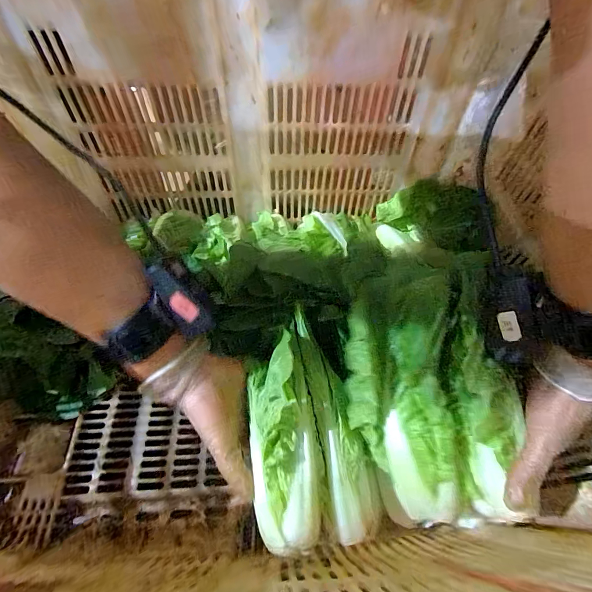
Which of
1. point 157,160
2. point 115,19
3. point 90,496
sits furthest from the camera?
point 157,160

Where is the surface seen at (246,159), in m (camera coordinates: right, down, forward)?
(-0.065, -0.179, 0.442)

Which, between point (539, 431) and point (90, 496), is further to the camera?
point (90, 496)

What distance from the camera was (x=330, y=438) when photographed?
0.299m

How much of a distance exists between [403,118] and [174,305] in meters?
0.345

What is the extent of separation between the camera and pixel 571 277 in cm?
22.6

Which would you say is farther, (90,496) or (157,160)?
(157,160)

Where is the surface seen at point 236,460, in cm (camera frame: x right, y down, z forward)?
(-4.9, 13.6, 27.9)

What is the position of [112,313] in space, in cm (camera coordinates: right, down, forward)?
(-14.6, 1.4, 26.8)

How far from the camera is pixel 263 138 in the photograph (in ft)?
1.384

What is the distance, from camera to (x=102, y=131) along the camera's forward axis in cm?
40.0

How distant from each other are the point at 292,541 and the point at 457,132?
0.470 metres

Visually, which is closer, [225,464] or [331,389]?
[225,464]

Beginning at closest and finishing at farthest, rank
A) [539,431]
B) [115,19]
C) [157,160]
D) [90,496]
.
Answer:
[539,431] → [115,19] → [90,496] → [157,160]

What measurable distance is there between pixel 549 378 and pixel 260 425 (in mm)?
230

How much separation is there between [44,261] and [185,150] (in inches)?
9.82

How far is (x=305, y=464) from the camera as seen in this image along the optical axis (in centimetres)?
27.2

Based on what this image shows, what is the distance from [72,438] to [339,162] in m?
0.470

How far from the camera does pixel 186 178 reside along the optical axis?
45.7 centimetres

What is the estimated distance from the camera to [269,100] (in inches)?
15.20

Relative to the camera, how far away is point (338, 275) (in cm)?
37.7

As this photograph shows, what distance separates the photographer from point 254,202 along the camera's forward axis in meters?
0.495

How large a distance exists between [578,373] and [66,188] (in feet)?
1.304
